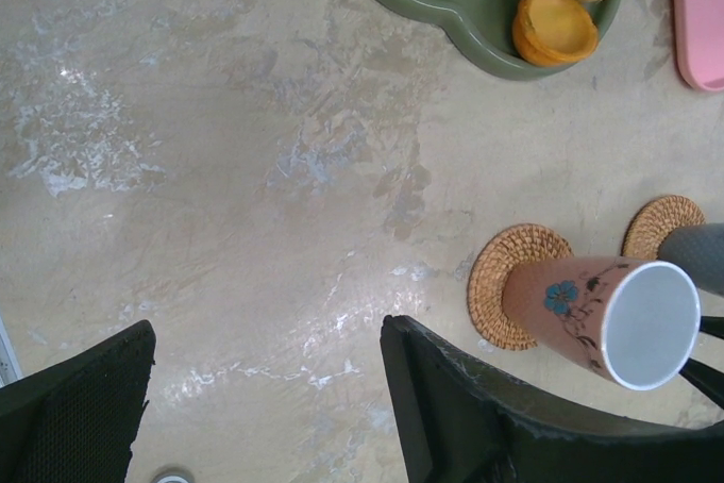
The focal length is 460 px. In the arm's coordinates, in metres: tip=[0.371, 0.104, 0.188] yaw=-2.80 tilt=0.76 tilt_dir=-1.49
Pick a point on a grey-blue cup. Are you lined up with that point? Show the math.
Grey-blue cup: at (704, 248)
Spot straight below the gripper: (226, 261)
Error right in the picture ≈ 0.387 m
Error up in the picture ≈ 0.005 m
Picture right, in the arm's axes = (cos(yaw), sin(yaw)) = (cos(-2.80), sin(-2.80)) = (-0.942, -0.335)
Picture up, in the arm's axes = (-sin(yaw), cos(yaw)) = (0.335, -0.942)
Move = error right × picture right + error up × picture up = 0.387 × (-0.942, -0.335) + 0.005 × (0.335, -0.942) = (-0.363, -0.134) m
Goal = tip + move = (0.371, 0.104) + (-0.363, -0.134) = (0.008, -0.030) m
Length of the move = √((-0.363)² + (-0.134)²) = 0.387 m
Lined up (within 0.02 m)? 0.387 ≥ 0.02, so no
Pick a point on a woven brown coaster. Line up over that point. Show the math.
Woven brown coaster: at (669, 213)
Spot straight below the gripper: (226, 261)
Error right in the picture ≈ 0.396 m
Error up in the picture ≈ 0.033 m
Picture right, in the arm's axes = (cos(yaw), sin(yaw)) = (cos(-2.80), sin(-2.80)) = (-0.942, -0.335)
Picture up, in the arm's axes = (-sin(yaw), cos(yaw)) = (0.335, -0.942)
Move = error right × picture right + error up × picture up = 0.396 × (-0.942, -0.335) + 0.033 × (0.335, -0.942) = (-0.362, -0.164) m
Goal = tip + move = (0.371, 0.104) + (-0.362, -0.164) = (0.009, -0.060) m
Length of the move = √((-0.362)² + (-0.164)²) = 0.397 m
Lined up before moving (within 0.02 m)? 0.397 ≥ 0.02, so no
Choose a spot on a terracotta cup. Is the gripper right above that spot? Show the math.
Terracotta cup: at (603, 306)
Spot straight below the gripper: (226, 261)
Error right in the picture ≈ 0.212 m
Error up in the picture ≈ -0.020 m
Picture right, in the arm's axes = (cos(yaw), sin(yaw)) = (cos(-2.80), sin(-2.80)) = (-0.942, -0.335)
Picture up, in the arm's axes = (-sin(yaw), cos(yaw)) = (0.335, -0.942)
Move = error right × picture right + error up × picture up = 0.212 × (-0.942, -0.335) + (-0.020) × (0.335, -0.942) = (-0.206, -0.052) m
Goal = tip + move = (0.371, 0.104) + (-0.206, -0.052) = (0.165, 0.052) m
Length of the move = √((-0.206)² + (-0.052)²) = 0.212 m
Lined up (within 0.02 m)? 0.212 ≥ 0.02, so no
